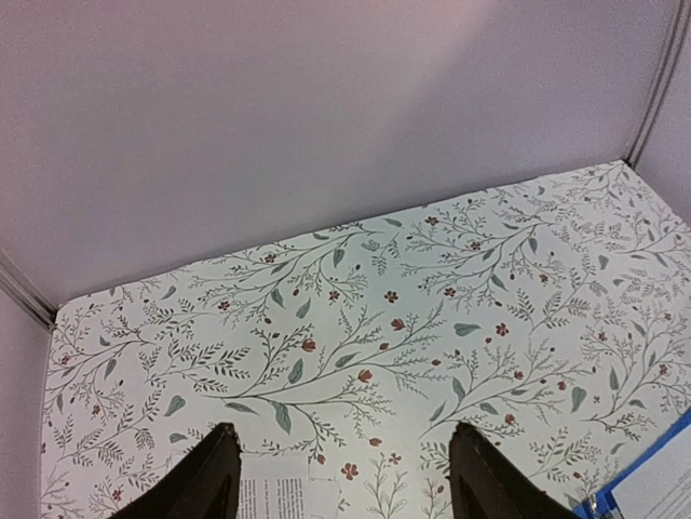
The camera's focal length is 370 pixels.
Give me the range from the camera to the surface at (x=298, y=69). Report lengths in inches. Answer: 14.2 in
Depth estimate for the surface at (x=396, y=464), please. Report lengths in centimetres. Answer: 31.9 cm
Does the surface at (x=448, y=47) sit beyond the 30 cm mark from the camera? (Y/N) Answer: Y
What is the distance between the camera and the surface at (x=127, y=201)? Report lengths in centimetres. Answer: 40.8 cm
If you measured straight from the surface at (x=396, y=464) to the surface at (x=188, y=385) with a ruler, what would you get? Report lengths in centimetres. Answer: 24.8 cm
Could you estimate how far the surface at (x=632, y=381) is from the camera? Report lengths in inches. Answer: 13.2 in
